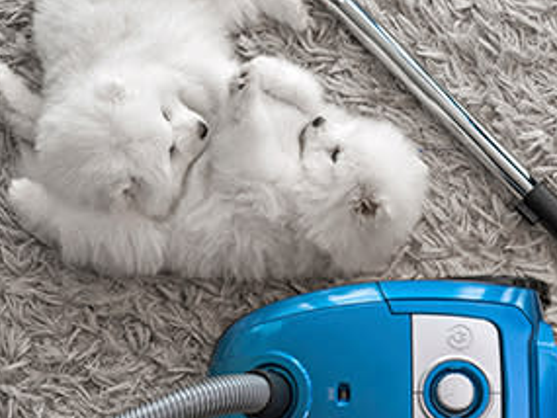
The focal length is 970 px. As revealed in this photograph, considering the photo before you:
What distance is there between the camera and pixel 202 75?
4.51 feet

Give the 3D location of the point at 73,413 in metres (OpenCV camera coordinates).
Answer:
(-0.31, 0.31, 1.47)

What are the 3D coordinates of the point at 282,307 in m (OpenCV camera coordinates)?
(0.00, 0.14, 1.34)

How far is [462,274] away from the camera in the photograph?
1538 millimetres

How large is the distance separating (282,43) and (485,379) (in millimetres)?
646

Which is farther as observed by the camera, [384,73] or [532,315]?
[384,73]

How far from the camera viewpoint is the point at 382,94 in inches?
61.9

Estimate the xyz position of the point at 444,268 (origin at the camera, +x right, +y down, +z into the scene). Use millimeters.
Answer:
(261, 94, 1539)

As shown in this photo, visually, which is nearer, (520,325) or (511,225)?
(520,325)

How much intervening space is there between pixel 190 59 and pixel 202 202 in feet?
0.67

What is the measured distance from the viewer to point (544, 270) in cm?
155

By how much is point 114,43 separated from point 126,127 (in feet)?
0.56

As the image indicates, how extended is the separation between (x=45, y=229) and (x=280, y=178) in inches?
14.4

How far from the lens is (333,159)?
1351mm

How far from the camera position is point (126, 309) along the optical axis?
4.89ft

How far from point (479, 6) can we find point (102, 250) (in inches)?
29.0

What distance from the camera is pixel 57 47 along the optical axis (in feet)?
4.57

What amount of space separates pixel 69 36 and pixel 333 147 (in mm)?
411

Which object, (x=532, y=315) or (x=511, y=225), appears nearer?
(x=532, y=315)

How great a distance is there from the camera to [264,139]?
1.33 meters

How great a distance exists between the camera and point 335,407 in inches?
48.1
